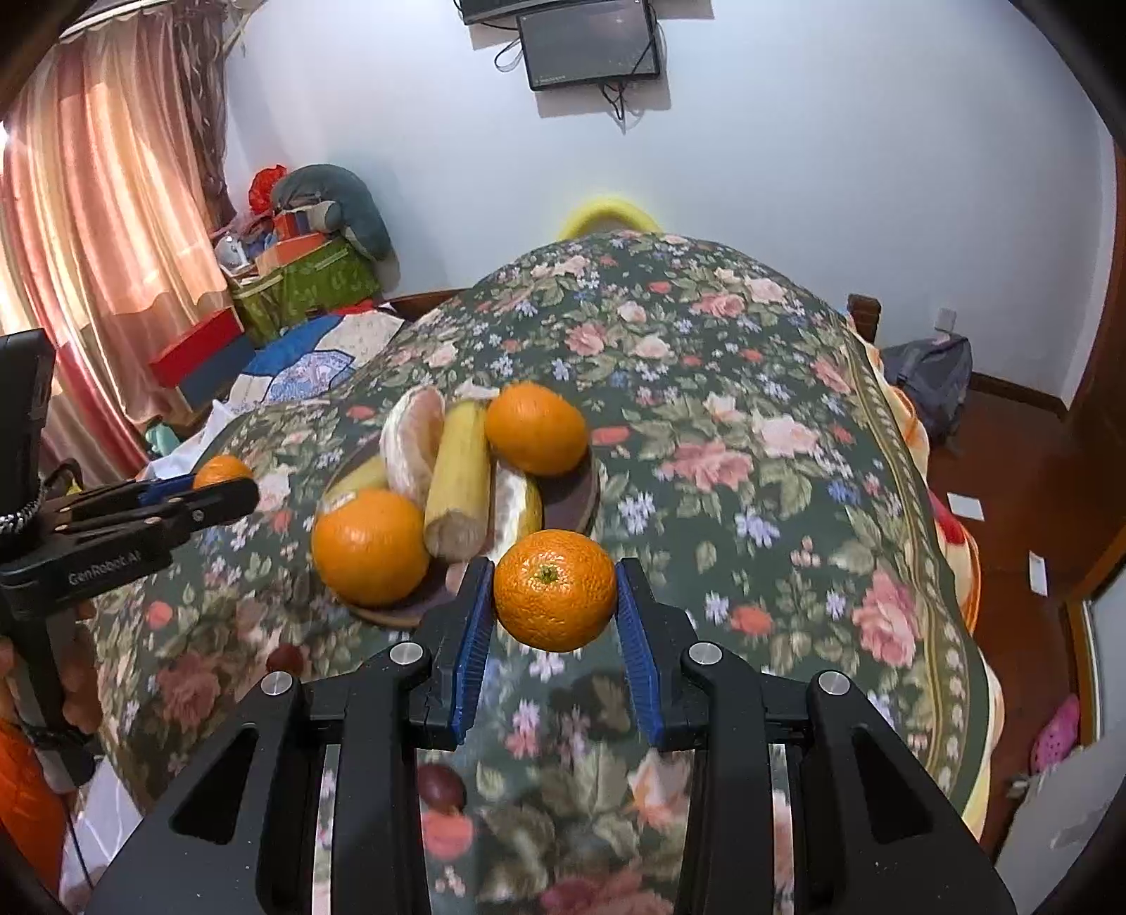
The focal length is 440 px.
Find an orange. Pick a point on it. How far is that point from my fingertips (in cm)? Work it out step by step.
Where the fingertips would meet: at (554, 586), depth ≈ 12.9 cm
Orange: at (553, 585), depth ≈ 10.3 cm
Ahead = object depth − fingertip depth = 10.3 − 12.9 = -2.6 cm
Right of the fingertips ≈ 0.0 cm
Down from the fingertips ≈ -0.8 cm
Distance = √(ahead² + right² + down²) = √((-2.6)² + 0.0² + (-0.8)²) = 2.7 cm
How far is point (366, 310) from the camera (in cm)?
100.5
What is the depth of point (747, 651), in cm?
18.7
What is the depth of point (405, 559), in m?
0.21
